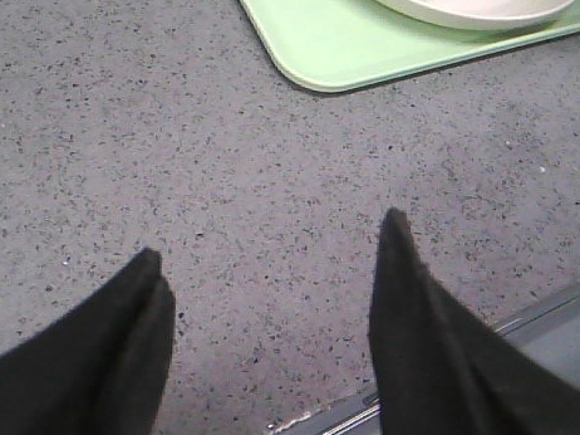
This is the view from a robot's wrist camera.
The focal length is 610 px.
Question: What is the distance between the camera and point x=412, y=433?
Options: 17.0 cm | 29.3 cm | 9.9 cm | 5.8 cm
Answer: 9.9 cm

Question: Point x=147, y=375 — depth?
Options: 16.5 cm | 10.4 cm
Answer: 10.4 cm

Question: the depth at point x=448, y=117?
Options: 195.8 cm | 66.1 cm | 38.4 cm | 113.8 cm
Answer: 38.4 cm

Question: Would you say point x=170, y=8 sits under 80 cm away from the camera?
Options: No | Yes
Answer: Yes

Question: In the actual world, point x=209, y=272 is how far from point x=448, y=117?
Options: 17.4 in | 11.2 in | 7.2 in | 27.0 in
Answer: 7.2 in

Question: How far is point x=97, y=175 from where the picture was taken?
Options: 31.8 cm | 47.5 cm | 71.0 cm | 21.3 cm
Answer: 31.8 cm

